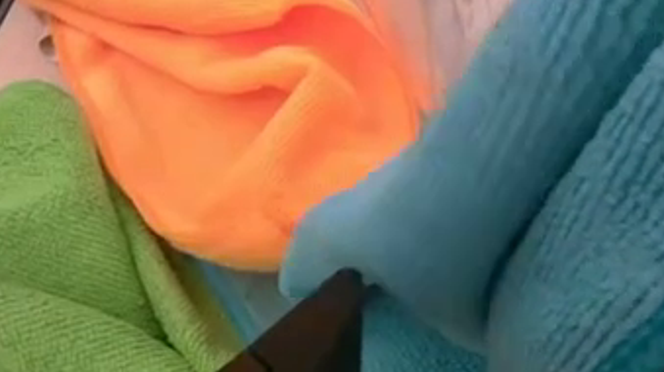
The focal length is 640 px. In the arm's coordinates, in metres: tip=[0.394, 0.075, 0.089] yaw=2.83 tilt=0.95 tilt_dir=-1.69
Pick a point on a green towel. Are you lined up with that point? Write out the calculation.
Green towel: pixel (63, 333)
Where the gripper would land, going straight down: (437, 291)
Offset right in the picture: about -0.119 m
Offset up in the picture: about 0.020 m (measured parallel to the ground, though from here the point appears below the landing spot)
Picture right, in the arm's axes = (cos(yaw), sin(yaw)) = (cos(2.83), sin(2.83)) = (-0.952, 0.307)
Picture up, in the arm's axes = (-sin(yaw), cos(yaw)) = (-0.307, -0.952)
Move = offset right * picture right + offset up * picture up = -0.119 * (-0.952, 0.307) + 0.020 * (-0.307, -0.952) = (0.107, -0.056) m
Goal = tip + move = (0.394, 0.075) + (0.107, -0.056) = (0.501, 0.019) m
Distance to move = sqrt(0.107^2 + (-0.056)^2) = 0.121 m
Lined up (within 0.02 m)? 0.121 >= 0.02, so no
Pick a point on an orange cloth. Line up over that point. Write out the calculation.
Orange cloth: pixel (234, 71)
Where the gripper would land, going straight down: (437, 291)
Offset right in the picture: about -0.087 m
Offset up in the picture: about 0.129 m
Picture right, in the arm's axes = (cos(yaw), sin(yaw)) = (cos(2.83), sin(2.83)) = (-0.952, 0.307)
Picture up, in the arm's axes = (-sin(yaw), cos(yaw)) = (-0.307, -0.952)
Move = offset right * picture right + offset up * picture up = -0.087 * (-0.952, 0.307) + 0.129 * (-0.307, -0.952) = (0.043, -0.150) m
Goal = tip + move = (0.394, 0.075) + (0.043, -0.150) = (0.437, -0.075) m
Distance to move = sqrt(0.043^2 + (-0.150)^2) = 0.156 m
Already lined up (within 0.02 m)? 0.156 >= 0.02, so no
